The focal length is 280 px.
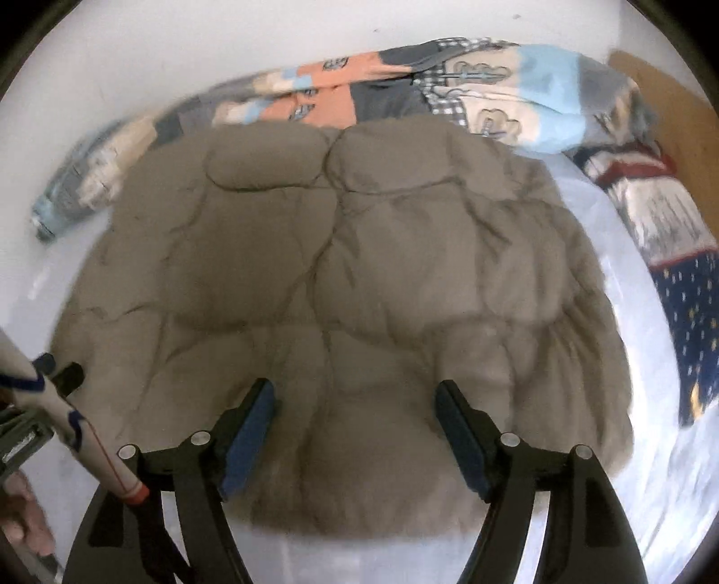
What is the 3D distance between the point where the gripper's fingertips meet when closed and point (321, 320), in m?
0.04

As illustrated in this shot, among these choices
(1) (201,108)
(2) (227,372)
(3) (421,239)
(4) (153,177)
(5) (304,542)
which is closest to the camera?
(5) (304,542)

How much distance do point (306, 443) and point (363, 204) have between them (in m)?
0.13

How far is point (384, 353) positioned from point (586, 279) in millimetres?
160

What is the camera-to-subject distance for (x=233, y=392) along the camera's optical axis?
0.11 m

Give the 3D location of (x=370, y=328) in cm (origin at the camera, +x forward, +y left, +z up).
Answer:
(12.9, -0.8, -0.8)

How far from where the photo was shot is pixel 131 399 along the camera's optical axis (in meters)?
0.10

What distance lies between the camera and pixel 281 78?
1.190 ft

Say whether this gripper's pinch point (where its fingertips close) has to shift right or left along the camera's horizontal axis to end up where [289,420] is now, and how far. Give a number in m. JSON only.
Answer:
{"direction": "left", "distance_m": 0.028}

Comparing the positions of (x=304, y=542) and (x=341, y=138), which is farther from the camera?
(x=341, y=138)

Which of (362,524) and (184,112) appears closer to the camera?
(362,524)

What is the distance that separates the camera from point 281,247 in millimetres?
142

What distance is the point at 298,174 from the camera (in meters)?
0.16

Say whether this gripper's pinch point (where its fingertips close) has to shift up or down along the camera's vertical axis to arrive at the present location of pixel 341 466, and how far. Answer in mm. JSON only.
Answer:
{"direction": "down", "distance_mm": 26}

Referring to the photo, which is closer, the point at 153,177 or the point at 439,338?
the point at 439,338

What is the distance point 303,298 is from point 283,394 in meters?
0.05

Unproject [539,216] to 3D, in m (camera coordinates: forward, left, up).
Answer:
(0.167, -0.140, 0.071)

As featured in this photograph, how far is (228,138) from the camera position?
0.541ft

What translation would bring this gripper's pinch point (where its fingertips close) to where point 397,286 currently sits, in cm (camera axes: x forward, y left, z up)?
(0.5, -2.0, 4.8)

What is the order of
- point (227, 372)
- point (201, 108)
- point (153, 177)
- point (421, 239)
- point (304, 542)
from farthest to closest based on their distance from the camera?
1. point (201, 108)
2. point (153, 177)
3. point (421, 239)
4. point (227, 372)
5. point (304, 542)

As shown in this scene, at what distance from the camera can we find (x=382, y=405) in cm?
11.2

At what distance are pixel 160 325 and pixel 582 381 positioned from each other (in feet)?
0.77

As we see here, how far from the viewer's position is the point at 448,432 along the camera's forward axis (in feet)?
0.31

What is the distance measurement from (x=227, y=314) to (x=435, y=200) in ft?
0.44

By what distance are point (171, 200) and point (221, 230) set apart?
5.7cm

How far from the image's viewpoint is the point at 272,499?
0.297ft

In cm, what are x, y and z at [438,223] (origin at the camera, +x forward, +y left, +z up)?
(14.9, -4.8, 5.0)
